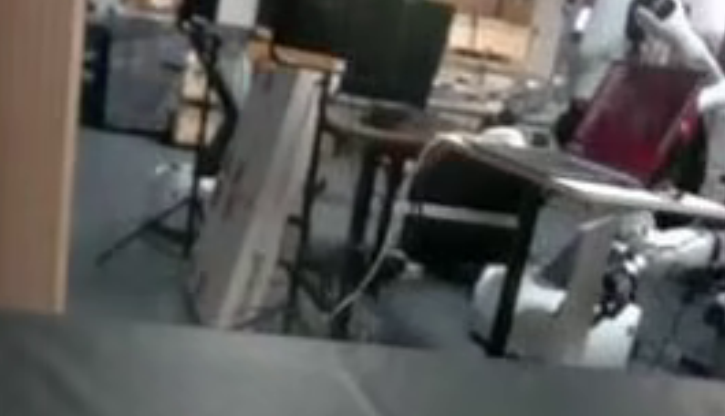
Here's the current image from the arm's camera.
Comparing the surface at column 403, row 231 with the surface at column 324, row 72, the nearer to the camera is the surface at column 324, row 72.
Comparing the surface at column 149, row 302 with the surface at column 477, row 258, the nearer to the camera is the surface at column 149, row 302.
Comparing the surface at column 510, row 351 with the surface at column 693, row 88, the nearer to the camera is the surface at column 693, row 88.
